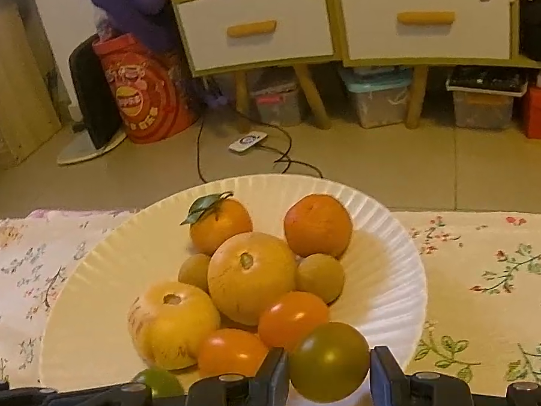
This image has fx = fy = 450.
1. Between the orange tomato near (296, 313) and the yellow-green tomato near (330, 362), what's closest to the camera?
the yellow-green tomato
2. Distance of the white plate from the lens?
21.9 centimeters
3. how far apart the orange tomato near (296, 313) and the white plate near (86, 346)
12.2 centimeters
